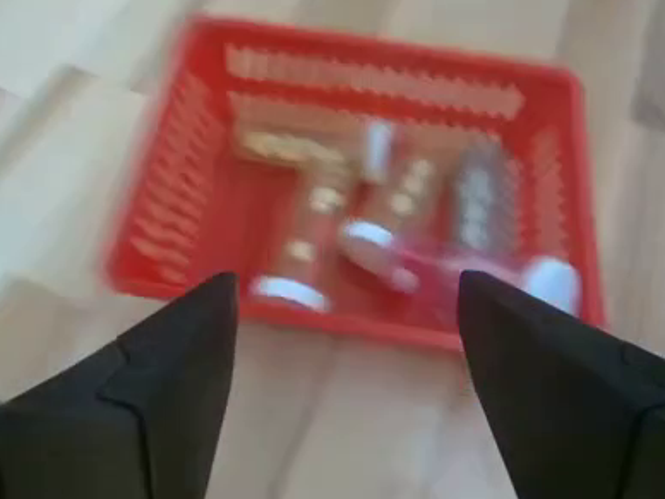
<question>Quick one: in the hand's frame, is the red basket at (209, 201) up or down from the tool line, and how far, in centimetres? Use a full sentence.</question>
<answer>In gripper coordinates, the vertical correction needed to align with the red basket at (209, 201) is 3.2 centimetres down.</answer>
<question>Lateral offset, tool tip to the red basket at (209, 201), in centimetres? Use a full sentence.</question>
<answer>Compared with the fingertips, the red basket at (209, 201) sits off to the side by 4.9 centimetres to the left.</answer>
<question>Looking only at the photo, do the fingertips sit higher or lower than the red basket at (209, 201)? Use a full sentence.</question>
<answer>The fingertips are lower in the photo.</answer>
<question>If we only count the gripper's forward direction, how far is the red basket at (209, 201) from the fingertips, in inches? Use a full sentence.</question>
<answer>The forward offset of the red basket at (209, 201) from the gripper's fingertips along the gripper's axis is 5.2 inches.</answer>
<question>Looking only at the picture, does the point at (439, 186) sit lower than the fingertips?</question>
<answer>No.</answer>
